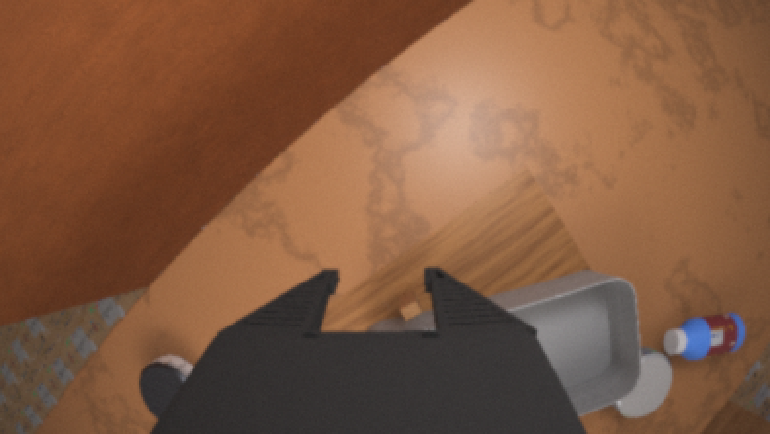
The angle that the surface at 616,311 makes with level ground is 89 deg.
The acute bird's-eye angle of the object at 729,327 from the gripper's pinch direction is 4 deg.
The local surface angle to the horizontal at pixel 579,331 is 0 deg.
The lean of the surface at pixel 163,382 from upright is 90 deg.
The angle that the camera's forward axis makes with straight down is 2 deg.
